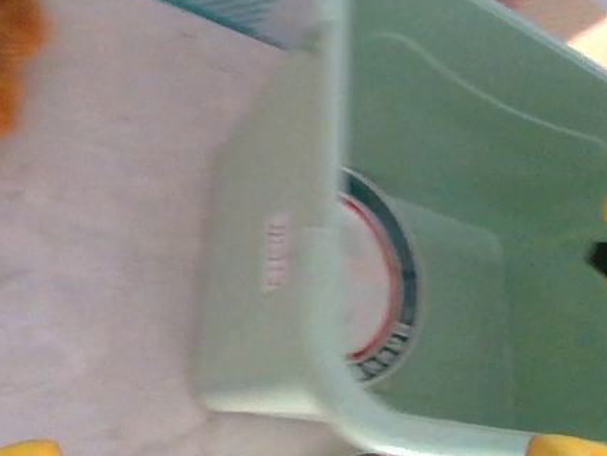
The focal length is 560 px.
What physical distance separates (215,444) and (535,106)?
31.8cm

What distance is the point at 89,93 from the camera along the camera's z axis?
15.24 inches

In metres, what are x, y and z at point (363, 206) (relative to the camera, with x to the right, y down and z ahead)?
(0.049, -0.017, 0.462)

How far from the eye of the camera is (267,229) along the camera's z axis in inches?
11.24

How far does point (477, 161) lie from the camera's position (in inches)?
18.01

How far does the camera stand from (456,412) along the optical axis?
18.23 inches

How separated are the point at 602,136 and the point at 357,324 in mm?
233

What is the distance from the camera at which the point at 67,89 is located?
1.244 ft

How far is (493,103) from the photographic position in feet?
1.291

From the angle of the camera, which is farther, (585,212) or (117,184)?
(585,212)

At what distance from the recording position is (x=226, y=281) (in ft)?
1.094

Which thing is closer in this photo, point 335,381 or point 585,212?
point 335,381

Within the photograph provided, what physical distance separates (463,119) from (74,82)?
0.909 ft

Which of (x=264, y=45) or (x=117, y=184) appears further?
(x=264, y=45)

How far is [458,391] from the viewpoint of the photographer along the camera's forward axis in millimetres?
472

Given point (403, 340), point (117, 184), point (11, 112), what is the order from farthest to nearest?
point (403, 340) > point (117, 184) > point (11, 112)

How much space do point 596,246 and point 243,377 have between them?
0.797 ft

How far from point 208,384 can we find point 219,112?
0.215 m

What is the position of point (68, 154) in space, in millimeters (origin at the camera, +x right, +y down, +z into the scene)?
(-155, -48, 364)

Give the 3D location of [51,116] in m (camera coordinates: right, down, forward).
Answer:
(-0.168, -0.074, 0.367)

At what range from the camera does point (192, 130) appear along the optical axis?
1.383 ft

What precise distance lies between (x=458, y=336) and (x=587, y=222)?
0.491 ft

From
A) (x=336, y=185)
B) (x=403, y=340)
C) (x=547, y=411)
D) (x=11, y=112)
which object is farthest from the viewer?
(x=547, y=411)
